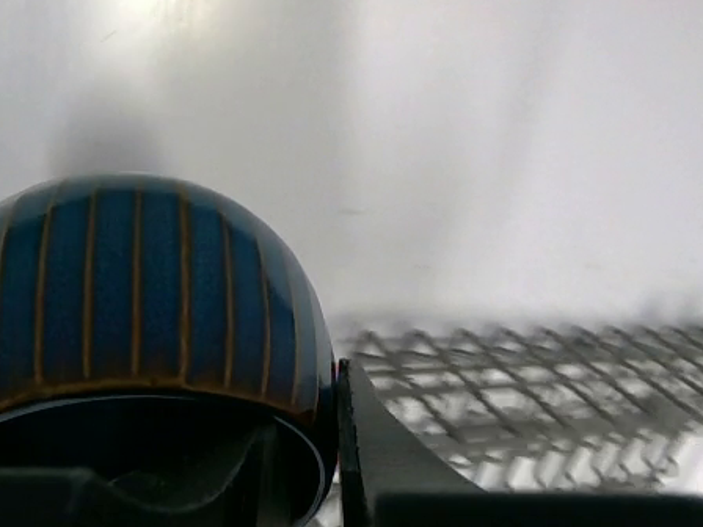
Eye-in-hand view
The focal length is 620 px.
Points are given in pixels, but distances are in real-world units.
- how far apart the spot at (57, 388) and the spot at (565, 72)
A rough figure will do. Say it as you would aloud.
- twenty-six centimetres
- Which of the spot at (391, 101) or the spot at (477, 410) is the shorter distance from the camera?
- the spot at (391, 101)
- Of the spot at (377, 151) and the spot at (443, 287), which one is farther from the camera?
- the spot at (443, 287)
- I need to know: is the spot at (57, 388) over 6 centimetres from the camera? Answer yes or no.
- yes
